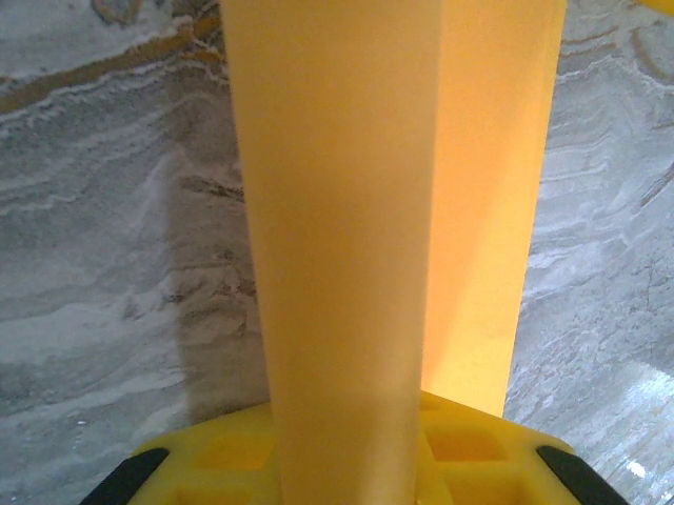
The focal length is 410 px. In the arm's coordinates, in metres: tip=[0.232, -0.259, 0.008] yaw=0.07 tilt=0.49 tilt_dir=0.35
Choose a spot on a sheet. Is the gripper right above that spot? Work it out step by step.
Sheet: pixel (337, 210)
Going straight down, the gripper lands at: (348, 408)
Error right in the picture: about -0.017 m
Error up in the picture: about 0.053 m
Picture right, in the arm's axes = (cos(yaw), sin(yaw)) = (cos(0.07), sin(0.07)) = (0.998, 0.070)
Picture up, in the arm's axes = (-sin(yaw), cos(yaw)) = (-0.070, 0.998)
Move = error right * picture right + error up * picture up = -0.017 * (0.998, 0.070) + 0.053 * (-0.070, 0.998) = (-0.021, 0.052) m
New position = tip + move = (0.232, -0.259) + (-0.021, 0.052) = (0.211, -0.207) m
Distance to move = sqrt((-0.021)^2 + 0.052^2) = 0.056 m
Lined up (within 0.02 m)? 0.056 >= 0.02, so no
